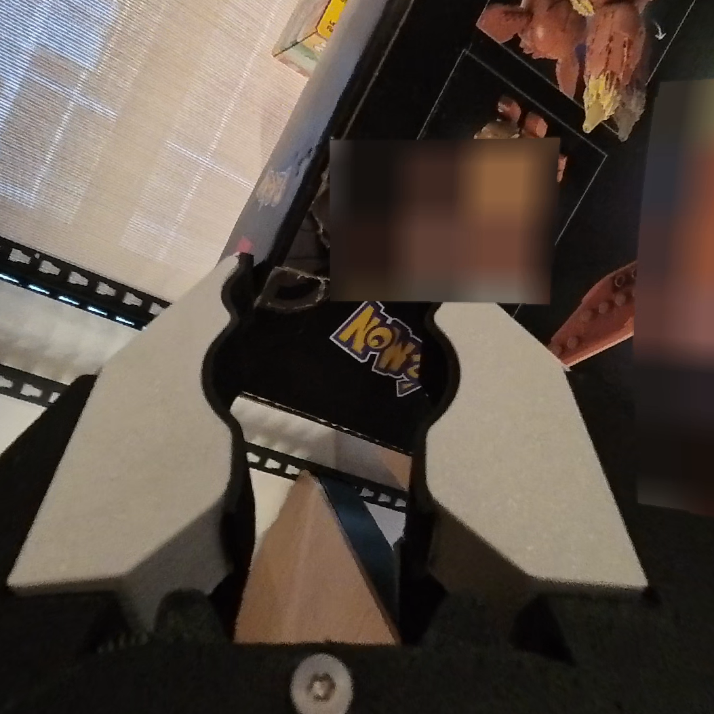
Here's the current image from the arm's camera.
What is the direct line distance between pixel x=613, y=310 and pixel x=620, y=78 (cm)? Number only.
6.9
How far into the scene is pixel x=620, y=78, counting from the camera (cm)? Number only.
15.0
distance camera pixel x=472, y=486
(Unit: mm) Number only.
76
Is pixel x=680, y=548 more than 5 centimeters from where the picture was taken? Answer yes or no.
yes
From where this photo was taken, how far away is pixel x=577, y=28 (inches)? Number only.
5.6
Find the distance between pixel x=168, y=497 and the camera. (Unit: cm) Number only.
7.4
